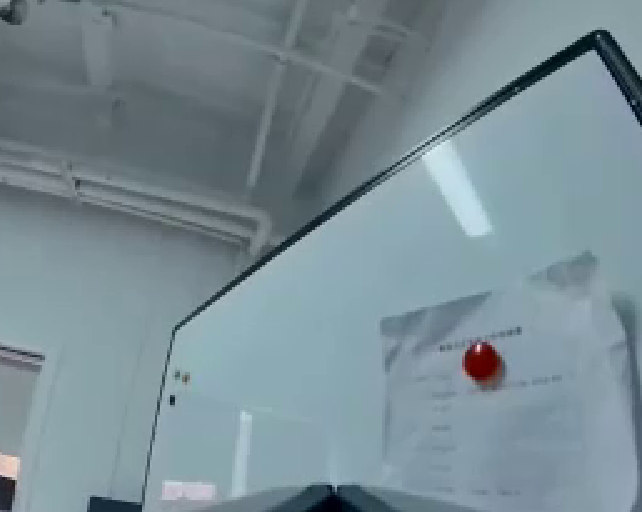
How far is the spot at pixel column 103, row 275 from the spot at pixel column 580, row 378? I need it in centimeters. 247 cm
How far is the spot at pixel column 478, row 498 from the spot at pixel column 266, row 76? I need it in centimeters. 250 cm
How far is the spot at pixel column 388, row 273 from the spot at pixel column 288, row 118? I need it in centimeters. 231 cm
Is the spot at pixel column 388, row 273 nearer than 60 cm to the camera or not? Yes
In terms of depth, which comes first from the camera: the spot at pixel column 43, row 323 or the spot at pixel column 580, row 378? The spot at pixel column 580, row 378
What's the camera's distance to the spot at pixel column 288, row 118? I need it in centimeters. 248 cm
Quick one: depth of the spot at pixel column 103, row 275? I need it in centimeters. 216 cm
